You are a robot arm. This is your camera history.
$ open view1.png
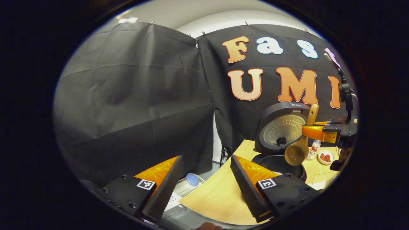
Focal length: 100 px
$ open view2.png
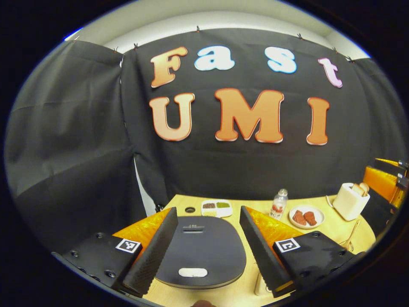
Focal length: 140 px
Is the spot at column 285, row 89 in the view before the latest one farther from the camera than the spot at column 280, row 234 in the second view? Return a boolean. True
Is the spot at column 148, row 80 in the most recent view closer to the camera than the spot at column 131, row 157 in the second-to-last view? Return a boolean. False
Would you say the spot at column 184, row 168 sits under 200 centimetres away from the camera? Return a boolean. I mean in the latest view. True
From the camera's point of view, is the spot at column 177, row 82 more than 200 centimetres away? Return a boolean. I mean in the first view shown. False
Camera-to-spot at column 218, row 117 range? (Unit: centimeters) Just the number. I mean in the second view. 71.6
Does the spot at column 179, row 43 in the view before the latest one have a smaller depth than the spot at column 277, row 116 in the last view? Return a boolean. False
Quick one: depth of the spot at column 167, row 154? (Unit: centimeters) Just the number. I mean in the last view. 90.1
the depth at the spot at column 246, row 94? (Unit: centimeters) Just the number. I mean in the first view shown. 85.6
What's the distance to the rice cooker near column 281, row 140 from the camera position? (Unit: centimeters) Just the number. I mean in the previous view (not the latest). 30.1
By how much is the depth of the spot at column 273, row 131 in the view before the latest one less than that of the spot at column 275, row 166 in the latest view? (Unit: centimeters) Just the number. 38.8
